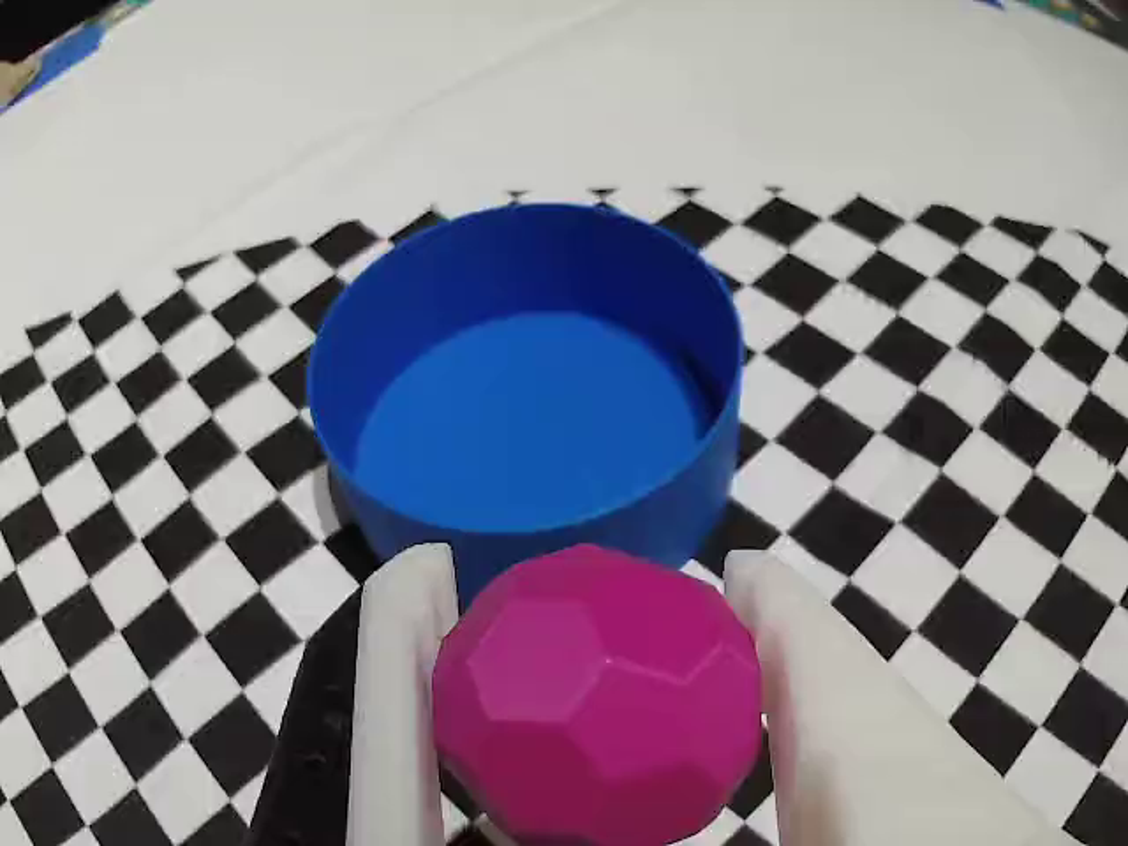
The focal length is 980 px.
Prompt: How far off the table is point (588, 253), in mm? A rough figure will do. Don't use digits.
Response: twenty-four millimetres

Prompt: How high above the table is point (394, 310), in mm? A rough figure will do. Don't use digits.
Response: twenty-one millimetres

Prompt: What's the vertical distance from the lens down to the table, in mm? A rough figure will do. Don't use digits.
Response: one hundred ninety-eight millimetres

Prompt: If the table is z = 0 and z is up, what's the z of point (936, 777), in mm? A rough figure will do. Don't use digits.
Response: one hundred twenty-four millimetres

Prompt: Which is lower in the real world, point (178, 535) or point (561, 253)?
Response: point (178, 535)

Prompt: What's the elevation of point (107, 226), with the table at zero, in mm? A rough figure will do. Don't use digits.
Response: zero millimetres

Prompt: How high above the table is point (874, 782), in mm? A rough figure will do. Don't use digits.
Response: one hundred twenty-three millimetres

